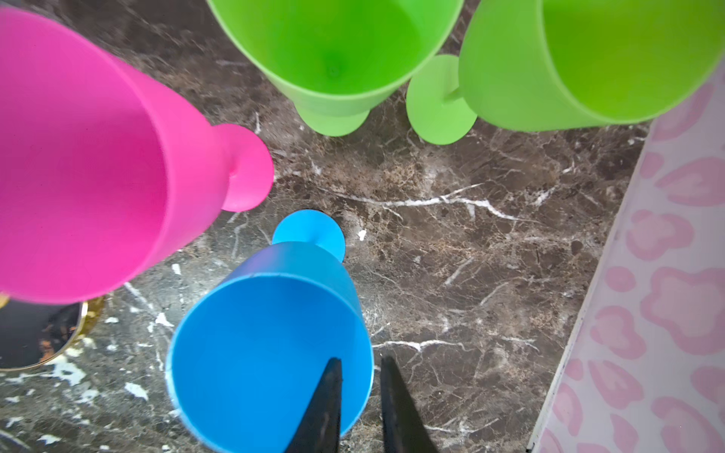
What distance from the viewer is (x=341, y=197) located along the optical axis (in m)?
0.257

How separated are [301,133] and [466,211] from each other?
0.612 feet

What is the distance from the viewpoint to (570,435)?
38.7 cm

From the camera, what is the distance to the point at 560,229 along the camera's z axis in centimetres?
29.2

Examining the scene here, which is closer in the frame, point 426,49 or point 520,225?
point 426,49

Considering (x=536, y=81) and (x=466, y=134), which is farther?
(x=466, y=134)

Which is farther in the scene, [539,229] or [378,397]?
[378,397]

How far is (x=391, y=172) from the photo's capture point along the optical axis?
25.6 centimetres

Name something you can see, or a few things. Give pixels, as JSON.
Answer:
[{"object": "upright blue wine glass", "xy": [255, 344]}]

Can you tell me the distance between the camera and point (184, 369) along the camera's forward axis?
0.350ft

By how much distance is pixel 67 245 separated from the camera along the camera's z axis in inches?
4.08

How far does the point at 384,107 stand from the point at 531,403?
0.409 metres

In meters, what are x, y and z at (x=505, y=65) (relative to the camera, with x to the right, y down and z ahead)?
(0.061, -0.064, 0.107)

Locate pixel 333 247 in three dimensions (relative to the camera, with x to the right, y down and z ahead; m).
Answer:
(-0.028, 0.020, 0.264)

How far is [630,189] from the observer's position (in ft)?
0.961

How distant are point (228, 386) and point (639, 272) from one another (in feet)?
1.573

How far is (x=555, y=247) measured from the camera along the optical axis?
29.7cm

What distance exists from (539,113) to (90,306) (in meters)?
0.390
